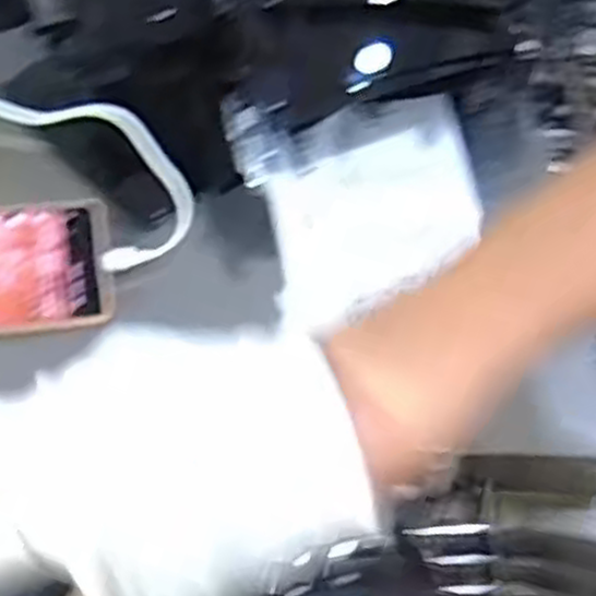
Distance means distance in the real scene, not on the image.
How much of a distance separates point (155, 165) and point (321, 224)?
114 mm

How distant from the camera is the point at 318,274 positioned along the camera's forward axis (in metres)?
0.59

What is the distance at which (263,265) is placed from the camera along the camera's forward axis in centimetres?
59.9

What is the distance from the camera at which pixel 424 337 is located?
0.25m

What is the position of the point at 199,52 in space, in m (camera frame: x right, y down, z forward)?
(-0.063, -0.145, 0.537)

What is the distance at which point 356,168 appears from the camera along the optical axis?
1.890 feet

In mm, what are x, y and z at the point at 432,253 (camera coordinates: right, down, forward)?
(84, -26, 597)

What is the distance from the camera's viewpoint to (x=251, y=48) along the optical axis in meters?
0.51

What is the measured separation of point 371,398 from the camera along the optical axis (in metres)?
0.24

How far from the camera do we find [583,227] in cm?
28.5

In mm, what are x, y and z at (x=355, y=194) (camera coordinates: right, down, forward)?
(33, -63, 575)

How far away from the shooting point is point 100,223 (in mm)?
507

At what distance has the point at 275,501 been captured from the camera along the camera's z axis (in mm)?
244

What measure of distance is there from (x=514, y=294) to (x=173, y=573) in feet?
0.42
